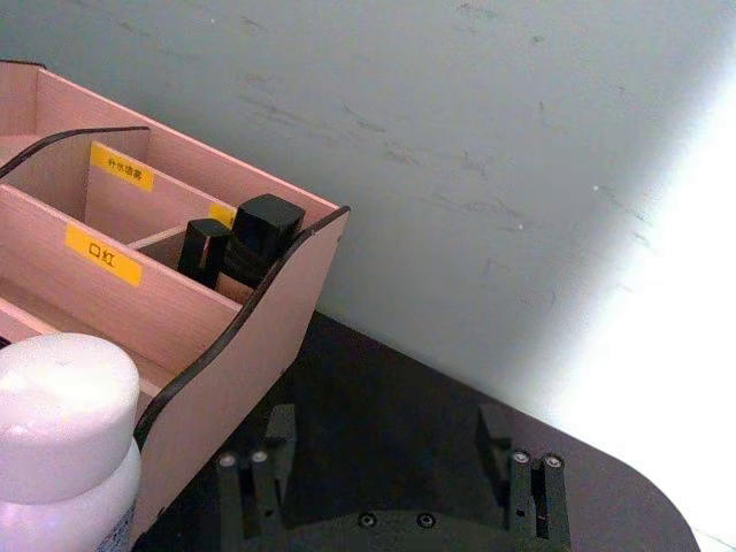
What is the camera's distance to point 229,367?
8.91 inches

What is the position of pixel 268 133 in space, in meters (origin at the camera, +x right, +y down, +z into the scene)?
(-0.088, -0.130, 0.412)

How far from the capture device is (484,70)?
345 millimetres

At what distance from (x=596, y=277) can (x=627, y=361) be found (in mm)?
83

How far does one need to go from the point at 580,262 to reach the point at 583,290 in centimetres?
2.5

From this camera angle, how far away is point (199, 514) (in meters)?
0.237

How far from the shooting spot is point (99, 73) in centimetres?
43.9

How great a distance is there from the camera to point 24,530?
0.350 ft

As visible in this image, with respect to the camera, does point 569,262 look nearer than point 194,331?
No

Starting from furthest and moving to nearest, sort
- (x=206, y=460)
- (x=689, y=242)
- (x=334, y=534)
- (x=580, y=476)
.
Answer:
(x=580, y=476) > (x=689, y=242) > (x=206, y=460) > (x=334, y=534)

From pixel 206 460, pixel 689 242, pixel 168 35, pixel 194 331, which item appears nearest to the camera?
pixel 194 331

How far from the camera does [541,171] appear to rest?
0.359 m

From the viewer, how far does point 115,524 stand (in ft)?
0.405

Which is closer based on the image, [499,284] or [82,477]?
[82,477]

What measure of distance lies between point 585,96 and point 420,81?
12.5 cm

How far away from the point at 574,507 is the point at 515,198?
0.245 m

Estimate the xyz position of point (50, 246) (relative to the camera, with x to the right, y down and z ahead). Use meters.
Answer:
(-0.175, -0.016, 0.250)

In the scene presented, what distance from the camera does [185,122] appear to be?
0.432 meters

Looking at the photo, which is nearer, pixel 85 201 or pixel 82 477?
pixel 82 477

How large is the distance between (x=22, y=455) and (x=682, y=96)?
0.405 m

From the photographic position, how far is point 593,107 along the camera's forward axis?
333 mm

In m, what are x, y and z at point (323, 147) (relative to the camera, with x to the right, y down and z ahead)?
(-0.037, -0.114, 0.402)

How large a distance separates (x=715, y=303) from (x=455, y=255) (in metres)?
0.207
